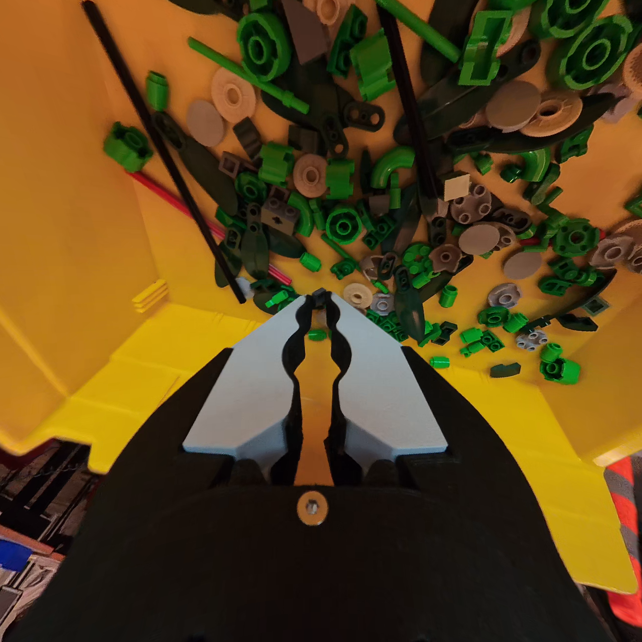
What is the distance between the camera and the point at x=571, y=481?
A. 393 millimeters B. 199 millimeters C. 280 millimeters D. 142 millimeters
D
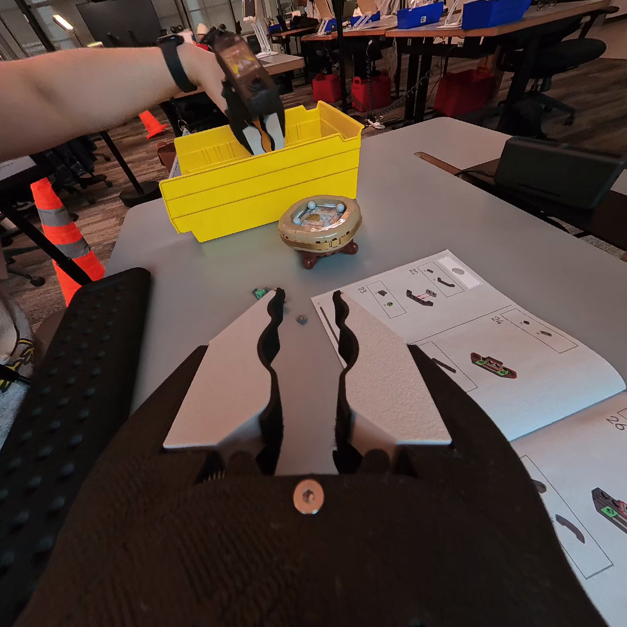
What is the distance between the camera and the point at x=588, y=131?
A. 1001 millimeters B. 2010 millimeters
B
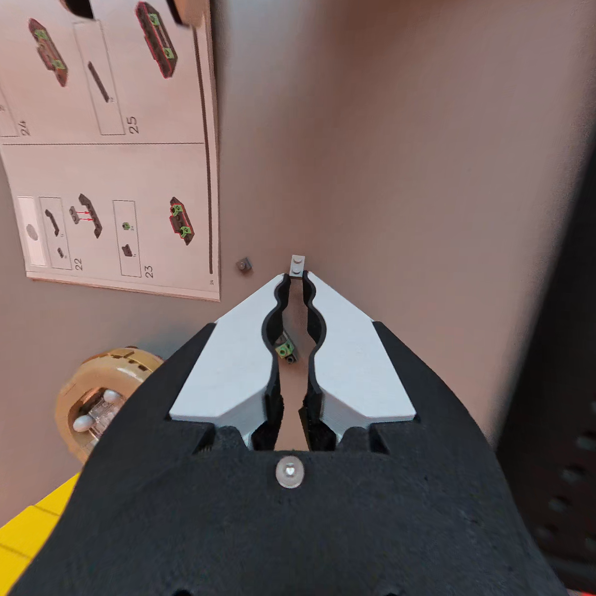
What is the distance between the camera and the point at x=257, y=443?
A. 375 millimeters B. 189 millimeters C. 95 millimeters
B
